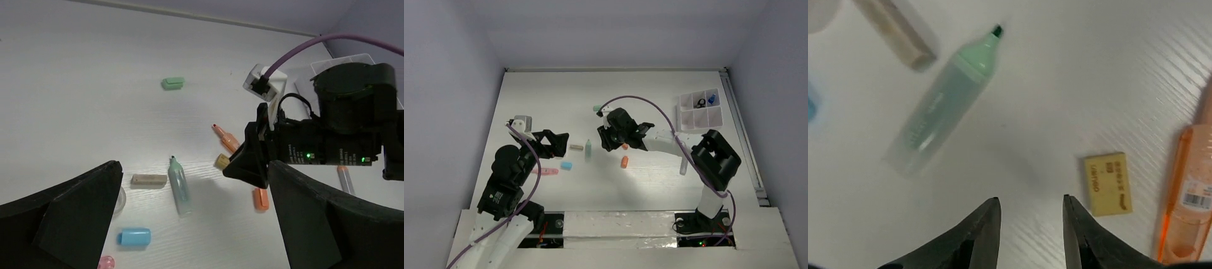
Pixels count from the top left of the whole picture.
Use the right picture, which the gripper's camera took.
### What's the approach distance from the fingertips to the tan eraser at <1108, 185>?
2.3 centimeters

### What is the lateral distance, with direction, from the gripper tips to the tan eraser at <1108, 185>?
4.0 centimeters right

